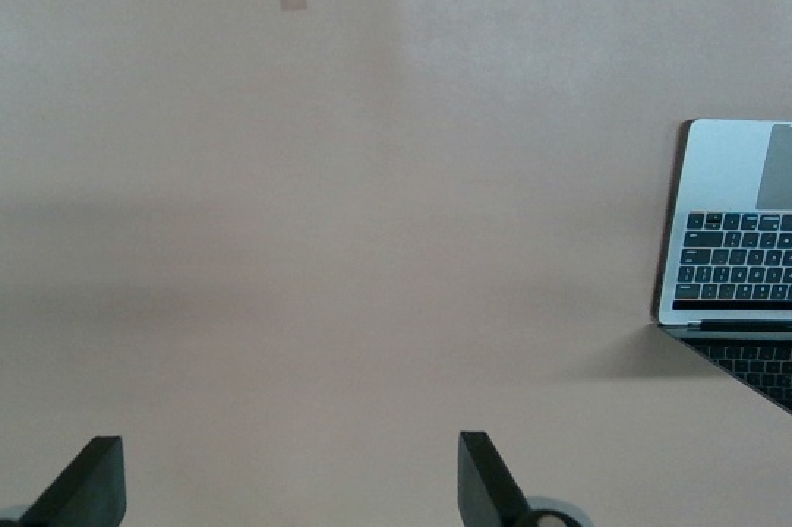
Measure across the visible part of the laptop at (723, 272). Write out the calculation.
Physical size ~ 23.4 cm
Endpoints: (723, 120), (723, 368)
Size in the image = 368 - 120 = 248 px
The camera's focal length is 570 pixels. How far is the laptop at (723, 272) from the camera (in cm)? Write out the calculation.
Depth = focal length * physical size / size in the image = 570 * 23.4 / 248 = 53.8 cm
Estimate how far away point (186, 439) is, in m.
0.595
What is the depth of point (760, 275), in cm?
58.1
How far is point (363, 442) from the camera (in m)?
0.607
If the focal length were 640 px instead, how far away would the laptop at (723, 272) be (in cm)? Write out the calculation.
Depth = focal length * physical size / size in the image = 640 * 23.4 / 248 = 60.4 cm
